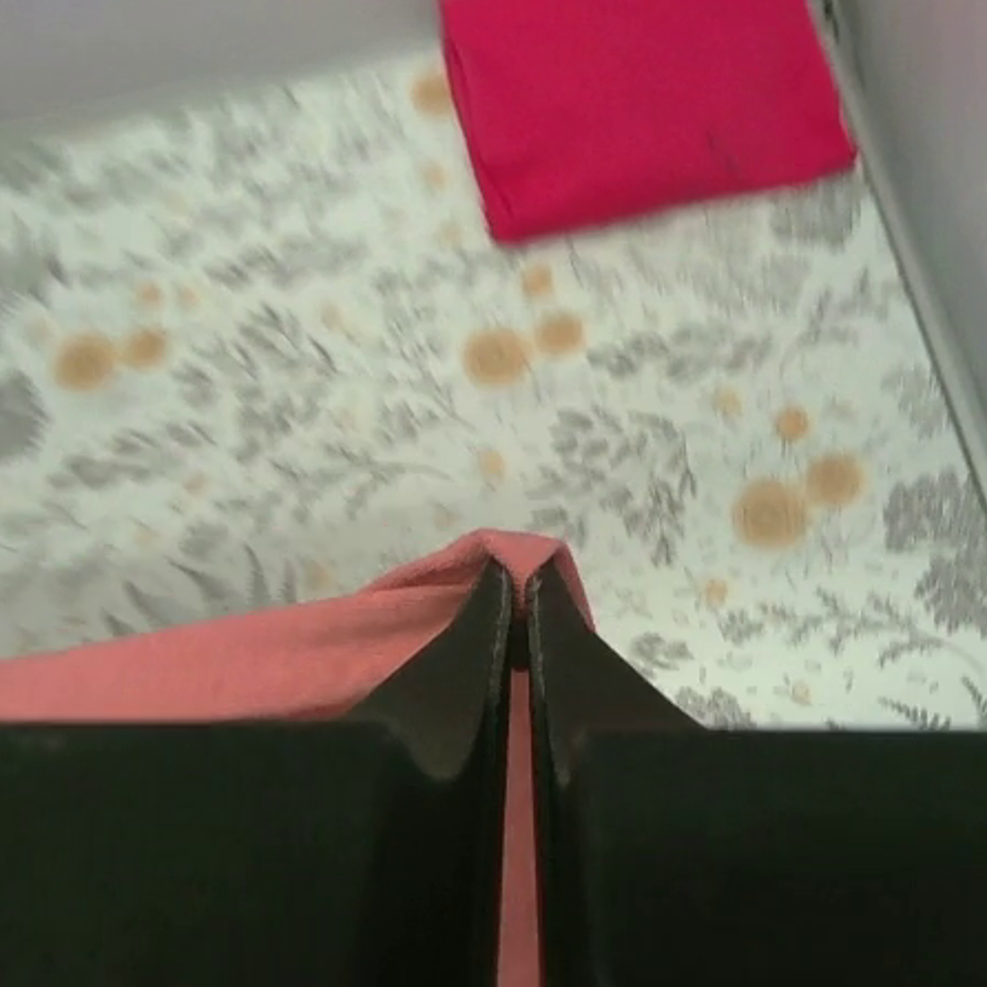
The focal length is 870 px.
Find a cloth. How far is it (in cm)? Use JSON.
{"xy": [634, 85], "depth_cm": 52.7}
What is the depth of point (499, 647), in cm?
10.2
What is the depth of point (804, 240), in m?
0.518
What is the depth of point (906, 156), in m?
0.538
